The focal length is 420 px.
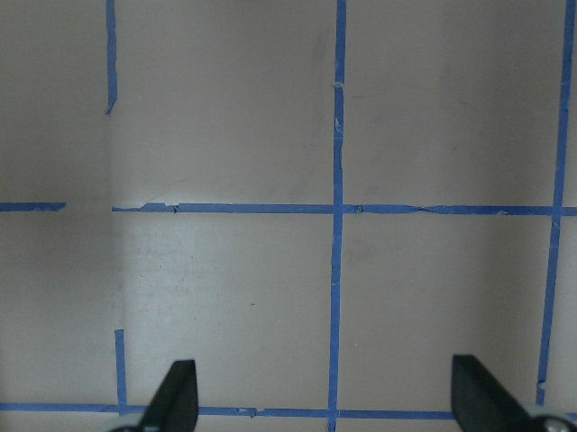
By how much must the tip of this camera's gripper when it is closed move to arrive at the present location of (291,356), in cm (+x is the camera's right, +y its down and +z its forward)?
(-1.0, 10.5, 32.3)

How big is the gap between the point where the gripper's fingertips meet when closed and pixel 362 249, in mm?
315

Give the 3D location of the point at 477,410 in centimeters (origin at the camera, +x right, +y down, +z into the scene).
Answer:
(5.6, 5.8, 12.5)

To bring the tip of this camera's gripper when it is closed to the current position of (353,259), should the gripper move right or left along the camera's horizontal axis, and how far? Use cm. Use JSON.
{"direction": "right", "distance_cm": 5.9}

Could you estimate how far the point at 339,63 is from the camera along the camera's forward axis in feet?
1.454

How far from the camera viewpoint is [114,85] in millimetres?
451

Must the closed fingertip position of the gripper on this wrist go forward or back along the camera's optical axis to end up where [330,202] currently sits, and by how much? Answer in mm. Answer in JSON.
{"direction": "forward", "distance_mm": 301}

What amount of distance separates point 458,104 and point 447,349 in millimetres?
273

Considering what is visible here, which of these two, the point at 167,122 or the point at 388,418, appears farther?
the point at 388,418

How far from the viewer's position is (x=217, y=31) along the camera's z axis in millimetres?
442

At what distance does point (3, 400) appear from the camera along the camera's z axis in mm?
497

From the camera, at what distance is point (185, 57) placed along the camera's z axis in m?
0.446

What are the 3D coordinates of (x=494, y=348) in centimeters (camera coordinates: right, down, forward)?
(23.2, 15.1, 47.6)

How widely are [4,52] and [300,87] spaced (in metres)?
0.323

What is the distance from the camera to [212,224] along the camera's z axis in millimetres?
467

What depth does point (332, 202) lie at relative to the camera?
18.14 inches

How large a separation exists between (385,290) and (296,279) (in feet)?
0.331

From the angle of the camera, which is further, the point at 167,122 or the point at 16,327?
the point at 16,327

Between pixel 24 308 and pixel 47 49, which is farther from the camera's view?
pixel 24 308

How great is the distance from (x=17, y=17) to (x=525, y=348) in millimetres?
668

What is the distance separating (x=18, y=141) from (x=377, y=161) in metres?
0.395

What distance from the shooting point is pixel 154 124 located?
1.492ft

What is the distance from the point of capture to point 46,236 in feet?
1.550

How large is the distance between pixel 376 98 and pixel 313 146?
0.083m

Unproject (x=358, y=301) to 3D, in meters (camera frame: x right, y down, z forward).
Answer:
(0.077, 0.097, 0.474)
